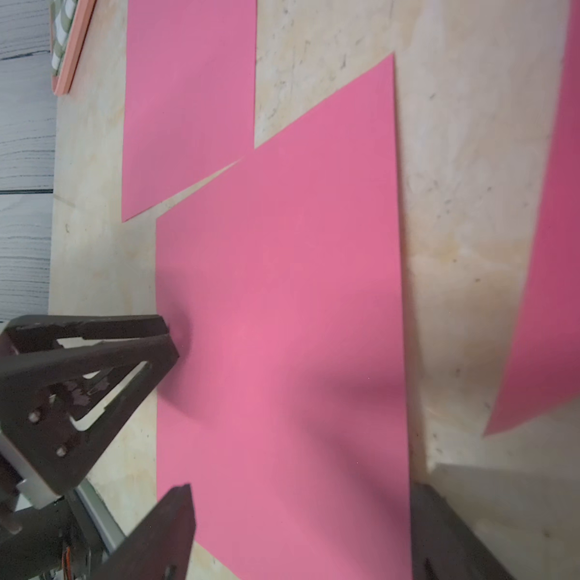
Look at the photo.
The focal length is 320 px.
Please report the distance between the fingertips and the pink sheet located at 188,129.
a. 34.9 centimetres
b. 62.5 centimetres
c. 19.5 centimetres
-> c.
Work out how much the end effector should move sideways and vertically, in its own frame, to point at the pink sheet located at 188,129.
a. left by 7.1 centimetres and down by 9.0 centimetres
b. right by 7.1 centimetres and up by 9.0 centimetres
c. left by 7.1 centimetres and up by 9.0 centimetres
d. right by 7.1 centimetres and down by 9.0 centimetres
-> c.
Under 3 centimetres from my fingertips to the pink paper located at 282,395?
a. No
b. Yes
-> a.
